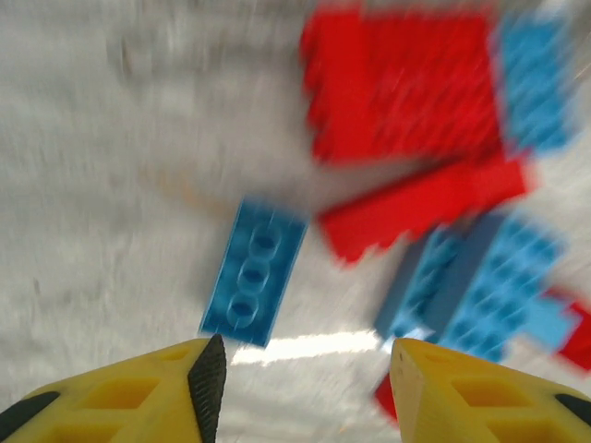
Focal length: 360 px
A grasp on the blue brick @ (268, 234) requires a jaw opening of about 3 cm.
At its longest, the blue brick @ (268, 234) measures roughly 6 cm.
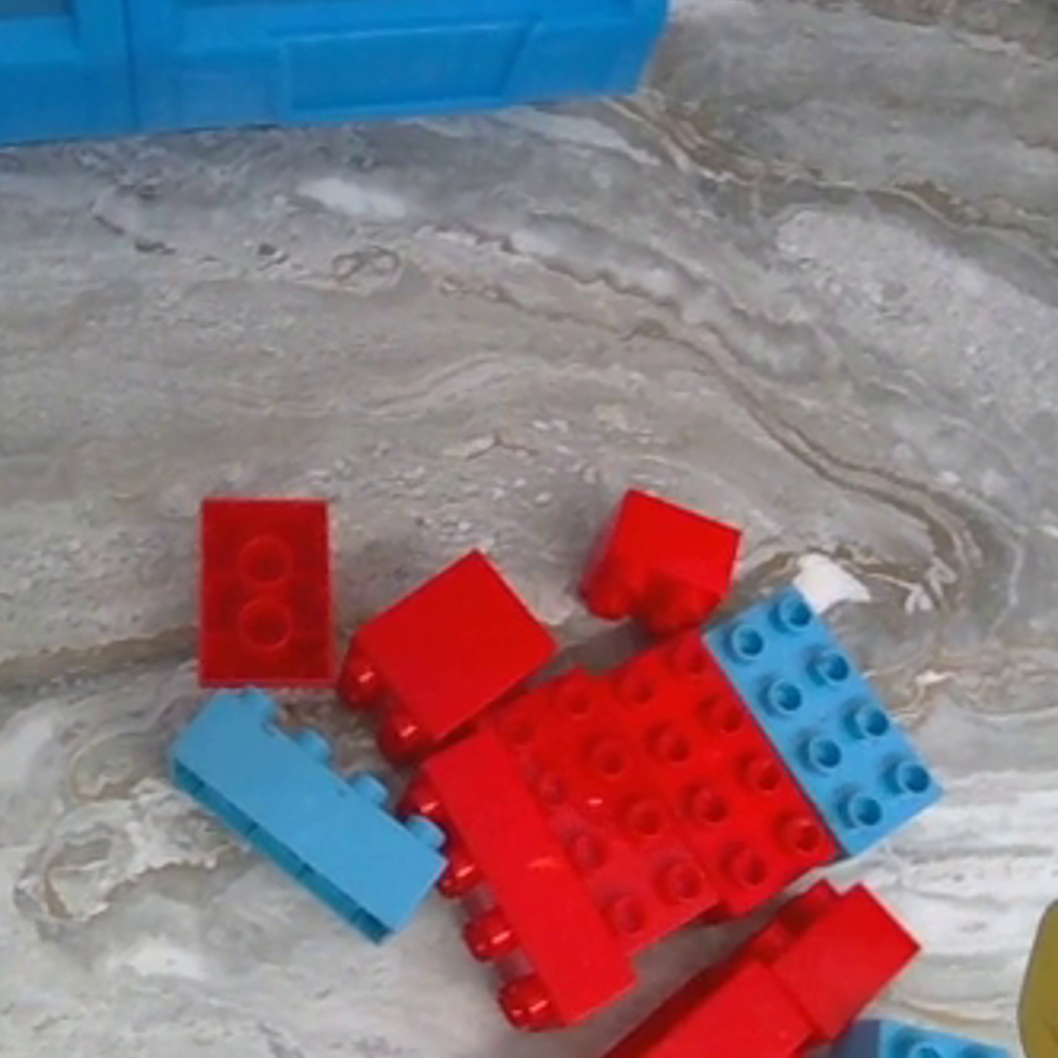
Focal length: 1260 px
A grasp on the square red plastic brick @ (457, 642) requires a jaw opening of about 4 cm.
At its longest, the red lego @ (266, 578) measures roughly 5 cm.
